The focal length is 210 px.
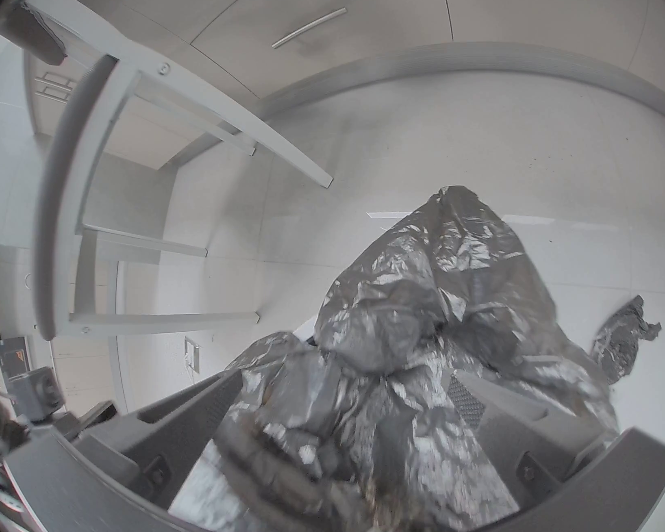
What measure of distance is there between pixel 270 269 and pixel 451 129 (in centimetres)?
49.4

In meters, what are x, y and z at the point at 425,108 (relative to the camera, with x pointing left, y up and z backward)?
(-0.189, 0.323, -0.346)

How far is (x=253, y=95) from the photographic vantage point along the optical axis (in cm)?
41.9

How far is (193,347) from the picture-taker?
2.153ft

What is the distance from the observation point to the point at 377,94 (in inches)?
15.75

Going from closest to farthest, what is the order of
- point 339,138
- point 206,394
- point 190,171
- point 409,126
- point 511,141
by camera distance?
point 206,394 → point 511,141 → point 409,126 → point 339,138 → point 190,171

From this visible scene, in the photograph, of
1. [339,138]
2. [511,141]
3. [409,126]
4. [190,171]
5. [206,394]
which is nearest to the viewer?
[206,394]

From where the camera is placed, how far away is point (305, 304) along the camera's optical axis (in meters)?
0.44

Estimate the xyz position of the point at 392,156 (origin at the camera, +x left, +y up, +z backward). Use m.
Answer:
(-0.117, 0.215, -0.374)

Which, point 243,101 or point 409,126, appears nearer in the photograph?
point 409,126

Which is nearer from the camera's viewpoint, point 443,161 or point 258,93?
point 443,161

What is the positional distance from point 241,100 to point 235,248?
15.94 inches

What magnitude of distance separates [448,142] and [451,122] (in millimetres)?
52

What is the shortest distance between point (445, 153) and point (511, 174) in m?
0.12

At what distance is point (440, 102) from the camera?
332 millimetres

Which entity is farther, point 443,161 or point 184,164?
point 184,164

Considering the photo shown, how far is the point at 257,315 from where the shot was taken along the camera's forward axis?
19.40 inches

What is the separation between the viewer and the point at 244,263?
1.791 feet

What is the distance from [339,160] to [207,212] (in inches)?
20.52

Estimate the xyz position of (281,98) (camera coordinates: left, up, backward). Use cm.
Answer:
(14.4, 46.9, -48.4)

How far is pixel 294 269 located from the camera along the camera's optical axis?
0.46m

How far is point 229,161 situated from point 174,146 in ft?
0.88

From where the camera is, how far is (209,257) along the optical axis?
63.4cm
